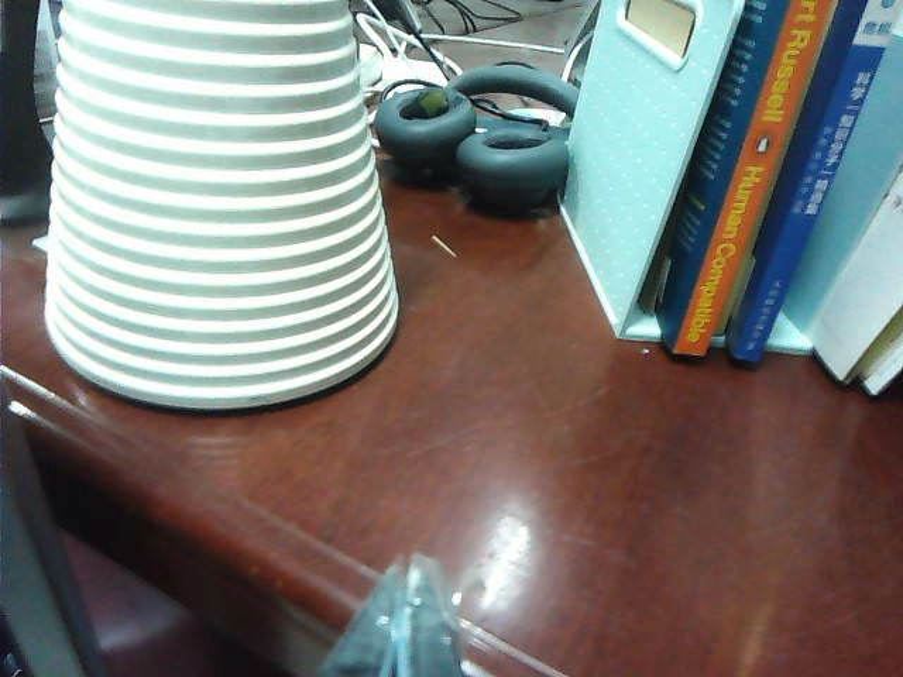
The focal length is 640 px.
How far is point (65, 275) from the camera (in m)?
0.260
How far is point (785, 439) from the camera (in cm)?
30.9
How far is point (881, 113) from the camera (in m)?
0.332
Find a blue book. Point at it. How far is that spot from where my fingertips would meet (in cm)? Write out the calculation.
Where the fingertips would meet: pixel (400, 596), depth ≈ 9.5 cm
Blue book: pixel (857, 38), depth ≈ 26.1 cm
Ahead = object depth − fingertip depth = 26.1 − 9.5 = 16.6 cm
Right of the fingertips ≈ 17.0 cm
Down from the fingertips ≈ -16.1 cm
Total distance = √(ahead² + right² + down²) = √(16.6² + 17.0² + (-16.1)²) = 28.7 cm
